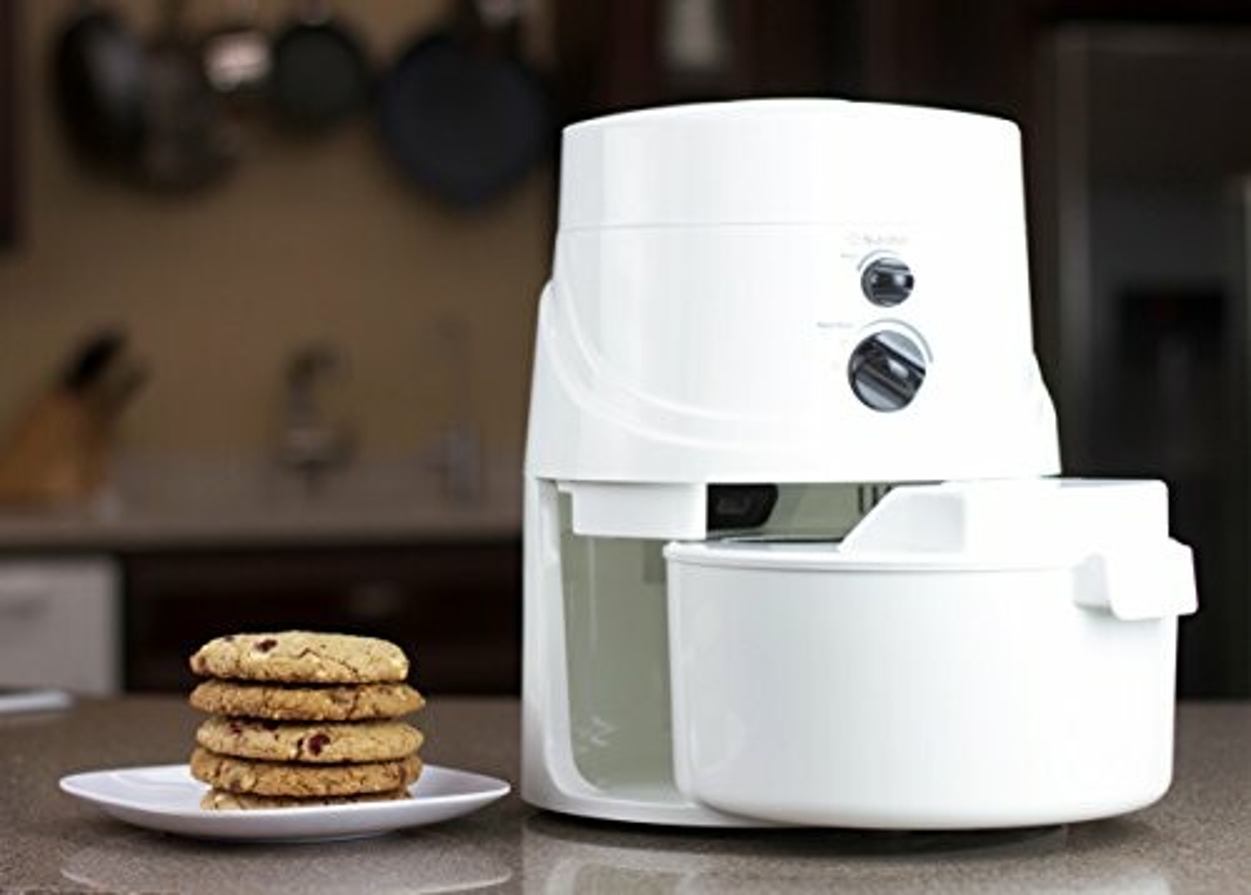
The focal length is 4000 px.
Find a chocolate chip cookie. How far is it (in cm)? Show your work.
Location: (306, 701)
Opposite edges: (191, 698), (424, 701)
Size in pixels = sqrt((424 - 191)^2 + (701 - 698)^2) = 233 px
Actual size: about 9.0 cm
Depth = focal length * actual size / size in pixels = 4000 * 9.0 / 233 = 154.5 cm
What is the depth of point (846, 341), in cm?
158.3
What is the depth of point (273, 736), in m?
1.541
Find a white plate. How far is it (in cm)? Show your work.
Location: (276, 826)
Opposite edges: (61, 786), (501, 796)
Size in pixels = sqrt((501 - 61)^2 + (796 - 786)^2) = 440 px
Actual size: about 17.2 cm
Depth = focal length * actual size / size in pixels = 4000 * 17.2 / 440 = 156.4 cm
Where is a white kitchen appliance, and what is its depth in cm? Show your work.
Location: (824, 491)
Opposite edges: (684, 111), (944, 826)
Size in pixels = sqrt((944 - 684)^2 + (826 - 111)^2) = 761 px
Actual size: about 30.1 cm
Depth = focal length * actual size / size in pixels = 4000 * 30.1 / 761 = 158.2 cm
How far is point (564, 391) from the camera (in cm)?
162.0
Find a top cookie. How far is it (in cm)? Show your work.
Location: (301, 658)
Opposite edges: (191, 658), (406, 661)
Size in pixels = sqrt((406 - 191)^2 + (661 - 658)^2) = 215 px
Actual size: about 8.3 cm
Depth = focal length * actual size / size in pixels = 4000 * 8.3 / 215 = 154.4 cm
